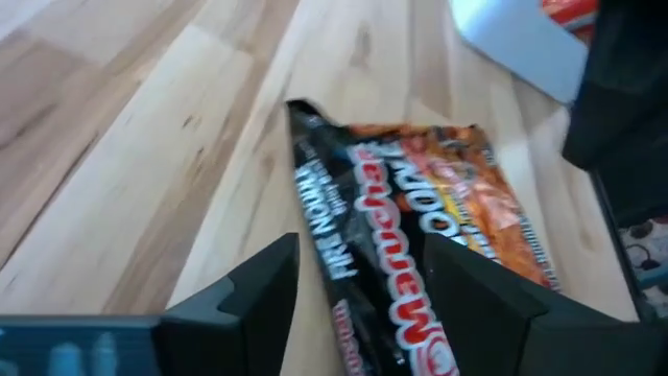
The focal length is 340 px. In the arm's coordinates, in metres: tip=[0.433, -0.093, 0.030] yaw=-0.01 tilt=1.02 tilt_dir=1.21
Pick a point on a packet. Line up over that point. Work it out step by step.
Packet: pixel (398, 182)
Where the gripper would land: (339, 268)
Error right in the image ≈ 0.019 m
Error up in the image ≈ 0.034 m
Image right, in the arm's axes = (cos(yaw), sin(yaw)) = (cos(-0.01), sin(-0.01)) = (1.000, -0.010)
Image up, in the arm's axes = (-sin(yaw), cos(yaw)) = (0.010, 1.000)
Move = error right × image right + error up × image up = 0.019 × (1.000, -0.010) + 0.034 × (0.010, 1.000) = (0.019, 0.034) m
Goal = tip + move = (0.433, -0.093) + (0.019, 0.034) = (0.452, -0.059) m
Distance to move = √(0.019² + 0.034²) = 0.039 m
Lined up already (within 0.02 m)? 0.039 ≥ 0.02, so no
